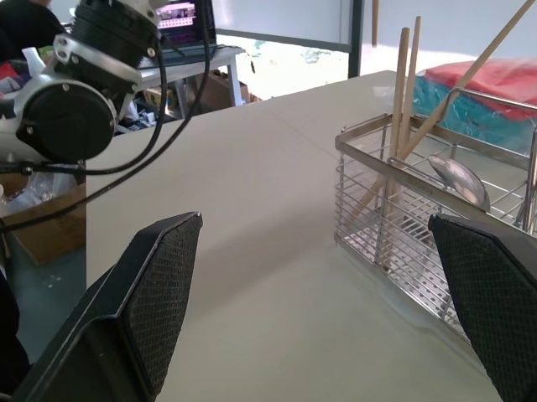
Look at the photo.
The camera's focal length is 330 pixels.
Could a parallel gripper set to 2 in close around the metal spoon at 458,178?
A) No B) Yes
B)

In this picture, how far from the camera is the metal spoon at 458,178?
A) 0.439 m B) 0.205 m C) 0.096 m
B)

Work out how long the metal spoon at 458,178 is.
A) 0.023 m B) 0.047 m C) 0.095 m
B)

